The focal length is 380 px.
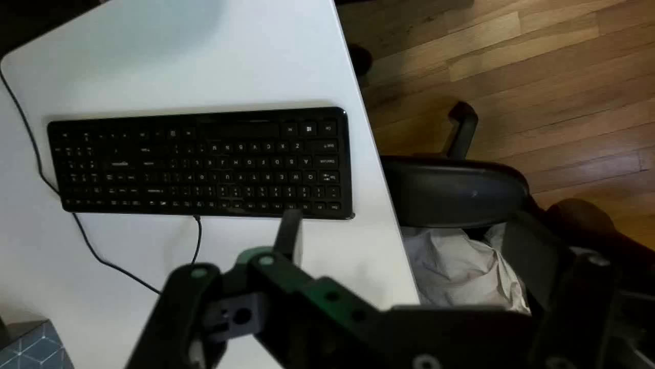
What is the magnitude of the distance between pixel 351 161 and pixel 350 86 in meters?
0.089

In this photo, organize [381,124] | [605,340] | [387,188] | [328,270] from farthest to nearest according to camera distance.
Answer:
[381,124]
[328,270]
[387,188]
[605,340]

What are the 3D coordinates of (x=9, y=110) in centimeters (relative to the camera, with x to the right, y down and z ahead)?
(-48.7, -11.5, 57.1)

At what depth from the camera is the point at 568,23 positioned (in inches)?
38.29

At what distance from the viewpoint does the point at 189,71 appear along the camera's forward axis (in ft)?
1.573

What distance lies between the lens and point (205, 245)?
0.555 m

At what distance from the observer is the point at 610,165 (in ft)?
3.472

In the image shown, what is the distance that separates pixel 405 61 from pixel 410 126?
0.628 ft

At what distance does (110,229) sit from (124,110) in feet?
0.639

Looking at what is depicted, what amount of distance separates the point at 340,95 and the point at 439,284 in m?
0.417

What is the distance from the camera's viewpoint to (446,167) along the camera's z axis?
0.494m

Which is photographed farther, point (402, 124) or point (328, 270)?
point (402, 124)

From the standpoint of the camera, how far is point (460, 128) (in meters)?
1.027

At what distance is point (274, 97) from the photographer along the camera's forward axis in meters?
0.462

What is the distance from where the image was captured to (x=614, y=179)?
1067 millimetres

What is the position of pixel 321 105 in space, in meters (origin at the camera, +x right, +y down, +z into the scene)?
(-0.010, -0.097, 0.451)

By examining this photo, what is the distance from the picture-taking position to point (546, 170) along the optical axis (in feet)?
3.612

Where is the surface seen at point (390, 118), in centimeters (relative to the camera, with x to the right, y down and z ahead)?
(18.6, -20.9, 116.2)

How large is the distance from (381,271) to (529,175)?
32.30 inches

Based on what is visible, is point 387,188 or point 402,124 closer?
point 387,188

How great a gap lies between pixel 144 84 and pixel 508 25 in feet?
3.058

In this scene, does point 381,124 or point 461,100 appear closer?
point 461,100

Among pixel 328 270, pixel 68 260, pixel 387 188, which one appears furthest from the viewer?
pixel 68 260
